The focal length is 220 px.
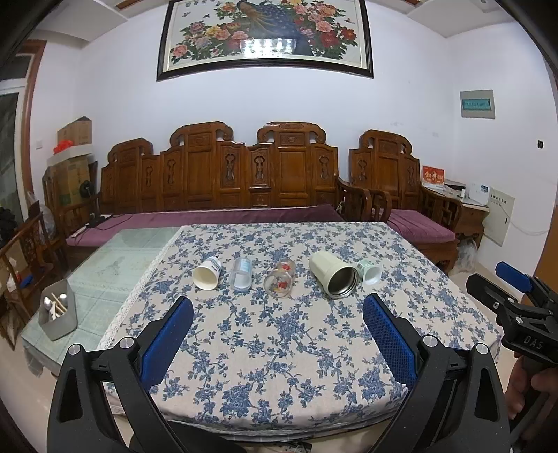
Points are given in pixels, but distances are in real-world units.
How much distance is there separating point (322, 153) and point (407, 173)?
2.597ft

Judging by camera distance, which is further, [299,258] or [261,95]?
[261,95]

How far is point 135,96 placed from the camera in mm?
1260

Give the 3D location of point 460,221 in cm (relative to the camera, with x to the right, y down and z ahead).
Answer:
(128.9, -11.3, 110.8)

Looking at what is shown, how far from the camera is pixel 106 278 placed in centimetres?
53.6

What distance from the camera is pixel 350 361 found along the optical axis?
334mm

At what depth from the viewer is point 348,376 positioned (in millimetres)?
304

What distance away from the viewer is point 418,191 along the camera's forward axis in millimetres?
1584

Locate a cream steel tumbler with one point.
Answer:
(333, 274)

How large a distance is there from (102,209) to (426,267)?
2381mm

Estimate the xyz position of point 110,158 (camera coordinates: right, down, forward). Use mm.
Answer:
(-1537, -719, 1411)

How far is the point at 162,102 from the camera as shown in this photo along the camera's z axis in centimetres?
132.4

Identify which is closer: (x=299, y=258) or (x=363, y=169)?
(x=299, y=258)

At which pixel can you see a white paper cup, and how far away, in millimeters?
[206,274], 520 millimeters

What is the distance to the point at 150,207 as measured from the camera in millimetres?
1539

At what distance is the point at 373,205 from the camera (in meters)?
1.169

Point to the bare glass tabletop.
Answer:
[115, 265]

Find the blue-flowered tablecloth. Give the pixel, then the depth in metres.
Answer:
(279, 342), 0.388 metres

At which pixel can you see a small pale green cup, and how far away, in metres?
[369,272], 0.537 metres

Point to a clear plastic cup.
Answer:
(241, 274)

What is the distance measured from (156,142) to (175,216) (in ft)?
2.292

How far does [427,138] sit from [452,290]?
67.27 inches

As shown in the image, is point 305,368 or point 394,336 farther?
point 305,368
